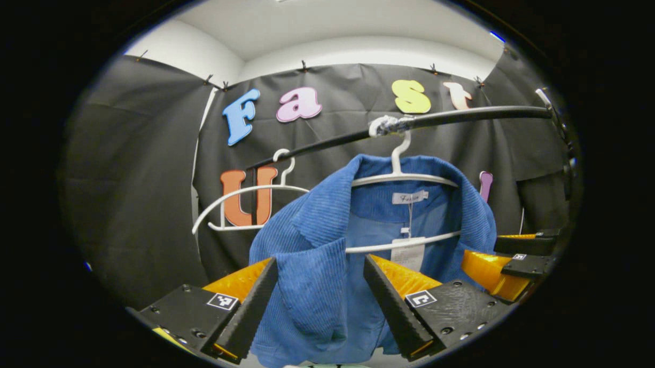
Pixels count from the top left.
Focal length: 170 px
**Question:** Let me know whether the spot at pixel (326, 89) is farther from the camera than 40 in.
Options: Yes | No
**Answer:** No

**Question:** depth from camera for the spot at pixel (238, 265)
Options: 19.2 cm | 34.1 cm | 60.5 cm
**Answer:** 60.5 cm

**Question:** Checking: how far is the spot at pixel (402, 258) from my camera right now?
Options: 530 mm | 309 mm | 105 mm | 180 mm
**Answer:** 180 mm

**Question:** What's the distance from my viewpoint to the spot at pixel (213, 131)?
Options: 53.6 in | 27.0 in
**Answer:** 27.0 in

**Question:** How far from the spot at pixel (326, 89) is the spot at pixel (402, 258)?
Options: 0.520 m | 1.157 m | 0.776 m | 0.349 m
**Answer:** 0.776 m

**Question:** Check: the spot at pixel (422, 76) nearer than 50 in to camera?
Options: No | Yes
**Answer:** Yes

